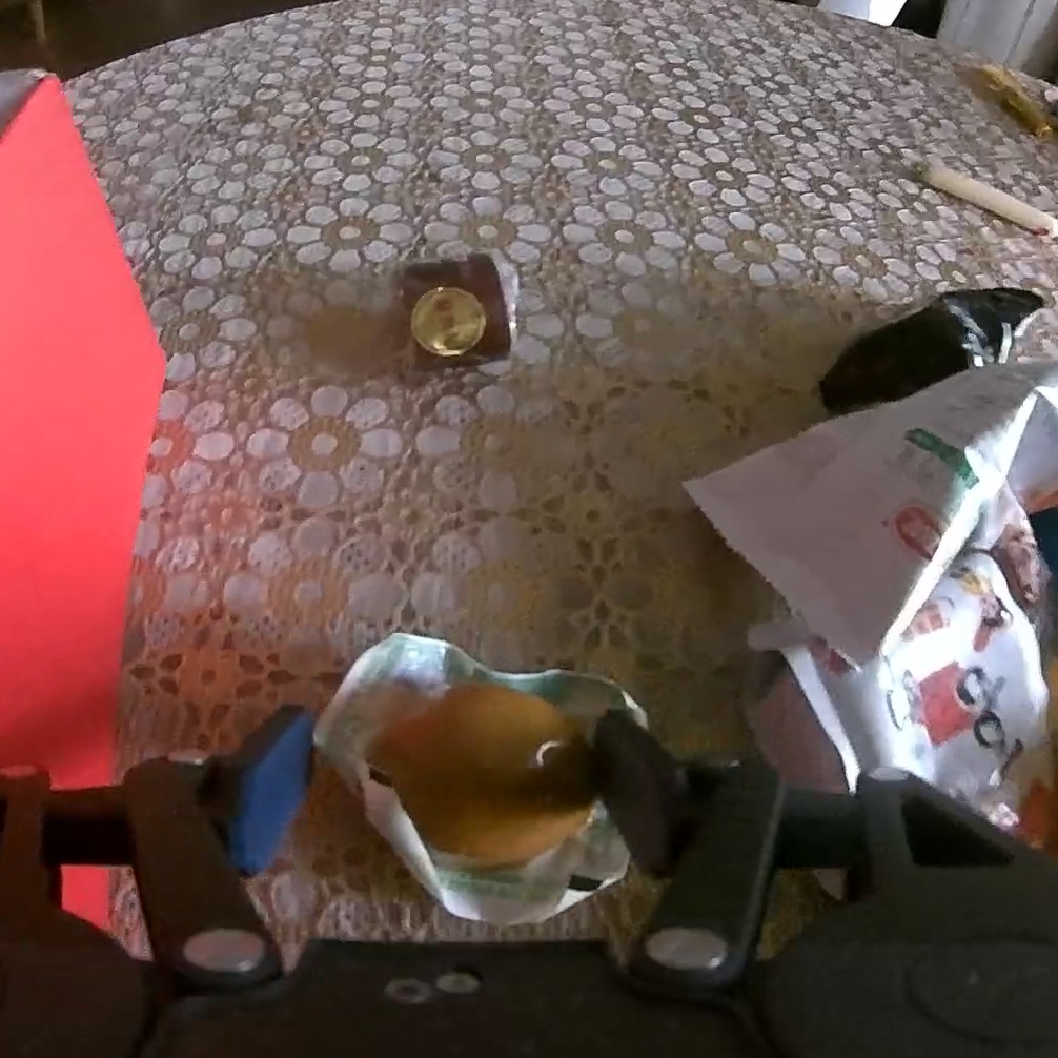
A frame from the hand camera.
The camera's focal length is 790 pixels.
Which way should I push the brown bun to get it closer to the white packet at pixel [853, 515]: right or left, from the camera's view? Format: JSON
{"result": "right"}
Going straight to the brown bun from the white packet at pixel [853, 515], does the wrist move toward the image's left or right side? Format: JSON
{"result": "left"}
A curtain is raised over the photo from its bottom edge. Which of the white packet at pixel [853, 515] or the brown bun gets covered first? Format: JSON
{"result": "the brown bun"}
